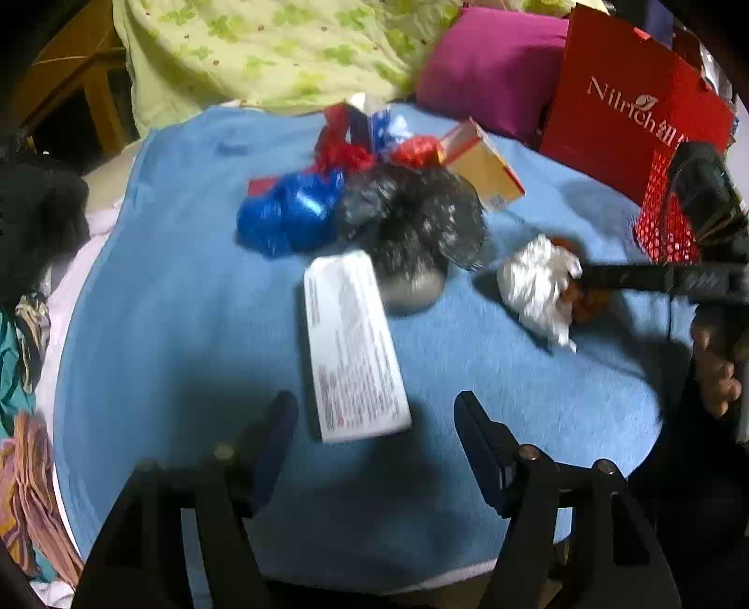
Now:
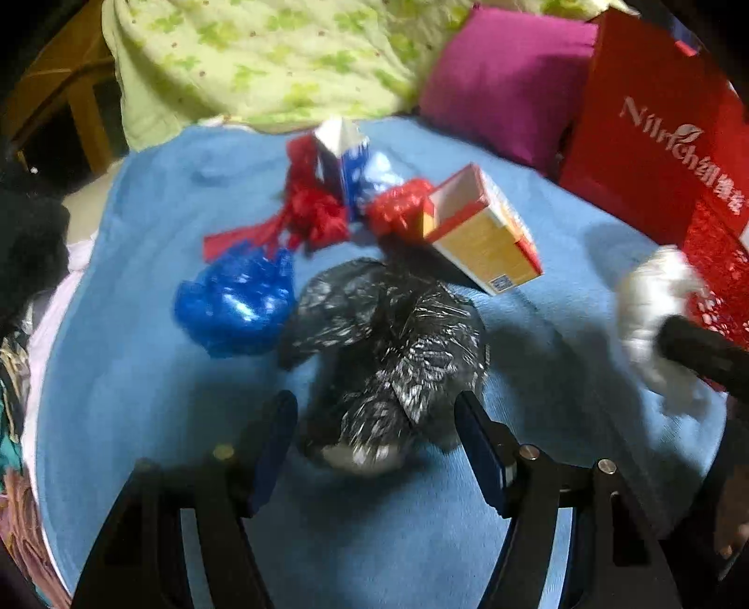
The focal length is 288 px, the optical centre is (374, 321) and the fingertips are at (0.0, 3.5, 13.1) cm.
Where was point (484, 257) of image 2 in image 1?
[482, 179]
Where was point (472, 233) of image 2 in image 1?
[473, 161]
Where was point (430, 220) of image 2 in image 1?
[442, 155]
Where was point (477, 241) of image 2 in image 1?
[476, 166]
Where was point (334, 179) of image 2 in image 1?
[361, 138]
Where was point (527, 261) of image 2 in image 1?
[513, 182]
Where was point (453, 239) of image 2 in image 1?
[460, 164]
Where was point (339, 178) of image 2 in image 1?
[368, 134]
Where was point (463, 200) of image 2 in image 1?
[465, 139]
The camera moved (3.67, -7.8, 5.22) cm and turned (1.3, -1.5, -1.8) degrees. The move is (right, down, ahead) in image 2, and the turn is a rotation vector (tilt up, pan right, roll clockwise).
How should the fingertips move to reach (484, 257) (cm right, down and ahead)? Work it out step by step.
Match in image 1: (482, 179)
Lens distortion: too large to triangulate
Estimated depth ≈ 16.2 cm
Right of the camera ≈ 6.7 cm
Down from the camera ≈ -3.9 cm
From the fingertips = (right, down, depth) - fingertips = (6.7, -3.9, 16.2) - (0.0, 3.5, 13.1) = (6.7, -7.4, 3.1) cm
Would closing now pinch that exact spot? no
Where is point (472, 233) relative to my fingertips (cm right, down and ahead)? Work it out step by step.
Match in image 1: (473, 161)
Lens distortion: too large to triangulate
Estimated depth ≈ 15.0 cm
Right of the camera ≈ 5.5 cm
Down from the camera ≈ -4.9 cm
From the fingertips = (right, down, depth) - fingertips = (5.5, -4.9, 15.0) - (0.0, 3.5, 13.1) = (5.5, -8.4, 1.9) cm
Would closing now pinch that exact spot? no
